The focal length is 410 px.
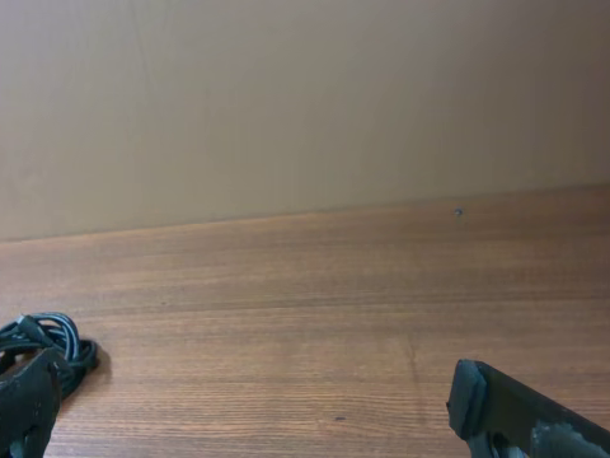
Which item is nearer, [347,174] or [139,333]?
[139,333]

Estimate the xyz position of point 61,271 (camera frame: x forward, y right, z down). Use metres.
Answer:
(0.545, -0.342, 0.060)

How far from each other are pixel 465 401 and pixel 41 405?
0.302ft

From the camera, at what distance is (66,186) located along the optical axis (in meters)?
0.622

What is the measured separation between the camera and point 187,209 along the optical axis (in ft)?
2.101

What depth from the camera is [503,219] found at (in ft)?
1.820

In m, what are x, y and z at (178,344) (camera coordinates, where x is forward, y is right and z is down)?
(0.390, -0.123, 0.112)

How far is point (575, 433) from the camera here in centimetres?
6.7

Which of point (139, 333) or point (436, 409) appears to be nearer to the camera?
point (436, 409)

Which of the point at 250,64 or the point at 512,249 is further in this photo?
the point at 250,64

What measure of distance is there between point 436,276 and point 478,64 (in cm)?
28.9

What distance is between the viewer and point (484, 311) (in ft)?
1.302

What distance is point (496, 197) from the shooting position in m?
0.612

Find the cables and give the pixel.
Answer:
(19, 353)

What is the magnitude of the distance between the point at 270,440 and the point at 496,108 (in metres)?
0.504

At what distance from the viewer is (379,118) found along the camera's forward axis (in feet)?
1.900

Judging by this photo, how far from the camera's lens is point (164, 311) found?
0.440 metres

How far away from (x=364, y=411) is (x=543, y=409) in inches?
10.06
